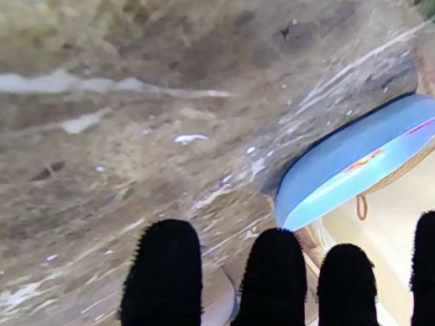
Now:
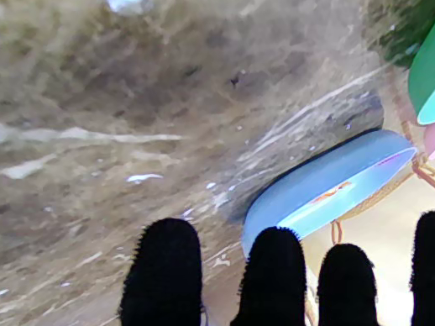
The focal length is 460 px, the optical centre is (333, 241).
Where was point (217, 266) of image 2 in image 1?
[247, 239]
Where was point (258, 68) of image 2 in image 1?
[309, 18]
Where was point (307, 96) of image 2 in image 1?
[352, 52]
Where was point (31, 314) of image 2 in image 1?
[75, 282]
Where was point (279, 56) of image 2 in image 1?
[330, 5]
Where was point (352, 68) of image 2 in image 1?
[397, 22]
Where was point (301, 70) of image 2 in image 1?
[350, 22]
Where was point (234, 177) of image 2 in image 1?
[273, 142]
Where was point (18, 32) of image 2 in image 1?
out of view
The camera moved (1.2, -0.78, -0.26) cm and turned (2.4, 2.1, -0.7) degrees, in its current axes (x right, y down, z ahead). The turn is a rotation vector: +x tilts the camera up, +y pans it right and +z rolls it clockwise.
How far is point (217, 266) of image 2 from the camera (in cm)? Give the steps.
In image 1: (247, 239)
Lens distortion: small
Without the rotation = (247, 239) rotated by (-2.4, -2.1, 0.7) degrees = (229, 257)
Shift in x = 229 − 217 = 12 px
Pixels from centre = 229 − 333 = -104 px
Depth = (focal length × move right − pixels from centre × move ahead) ÷ shift = (460 × 1.2 − (-104) × (-0.26)) ÷ 12 = (552 − 27.04) ÷ 12 = 524.96 ÷ 12 = 43.7 cm
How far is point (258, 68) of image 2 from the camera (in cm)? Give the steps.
In image 1: (309, 18)
Lens distortion: small
Without the rotation = (309, 18) rotated by (-2.4, -2.1, 0.7) degrees = (295, 40)
Shift in x = 295 − 258 = 37 px
Pixels from centre = 295 − 333 = -38 px
Depth = (focal length × move right − pixels from centre × move ahead) ÷ shift = (460 × 1.2 − (-38) × (-0.26)) ÷ 37 = (552 − 9.88) ÷ 37 = 542.12 ÷ 37 = 14.7 cm
